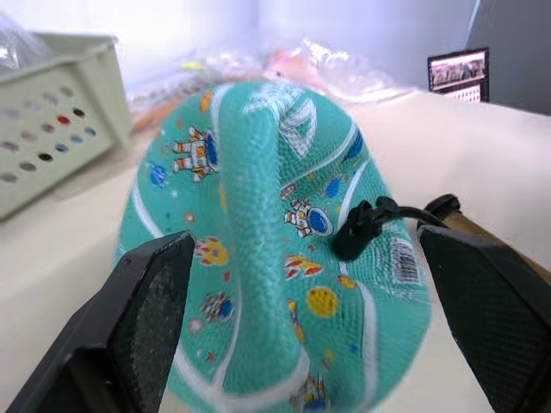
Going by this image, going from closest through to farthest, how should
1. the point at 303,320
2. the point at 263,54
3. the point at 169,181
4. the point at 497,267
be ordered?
the point at 497,267 < the point at 303,320 < the point at 169,181 < the point at 263,54

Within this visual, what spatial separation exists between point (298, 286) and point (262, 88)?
0.256 ft

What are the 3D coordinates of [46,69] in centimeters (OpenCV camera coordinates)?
(-19.1, -11.6, 27.8)

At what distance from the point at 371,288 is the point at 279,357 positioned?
0.074 m

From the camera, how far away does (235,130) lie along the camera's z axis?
0.109 metres

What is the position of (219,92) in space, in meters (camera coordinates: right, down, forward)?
(-0.021, -0.043, 0.125)

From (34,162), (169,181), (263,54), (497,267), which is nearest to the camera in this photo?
(497,267)

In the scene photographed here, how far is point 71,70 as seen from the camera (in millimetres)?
300

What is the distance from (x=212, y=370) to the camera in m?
0.100

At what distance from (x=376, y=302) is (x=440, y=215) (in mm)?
175

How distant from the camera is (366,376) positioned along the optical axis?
11.2 cm

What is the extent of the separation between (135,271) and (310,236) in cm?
10.7

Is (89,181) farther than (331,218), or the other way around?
(89,181)

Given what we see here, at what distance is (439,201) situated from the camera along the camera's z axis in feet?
0.946

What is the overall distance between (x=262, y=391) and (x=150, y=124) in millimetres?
417

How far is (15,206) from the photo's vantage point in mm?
283

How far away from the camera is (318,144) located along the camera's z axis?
15.1 cm

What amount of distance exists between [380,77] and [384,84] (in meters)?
0.032

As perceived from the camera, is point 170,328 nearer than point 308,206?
Yes

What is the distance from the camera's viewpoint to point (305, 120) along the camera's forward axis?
0.143 meters

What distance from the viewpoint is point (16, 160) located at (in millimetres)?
275

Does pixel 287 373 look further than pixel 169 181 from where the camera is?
No

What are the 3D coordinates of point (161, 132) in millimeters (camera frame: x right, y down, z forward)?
(-50, -33, 147)
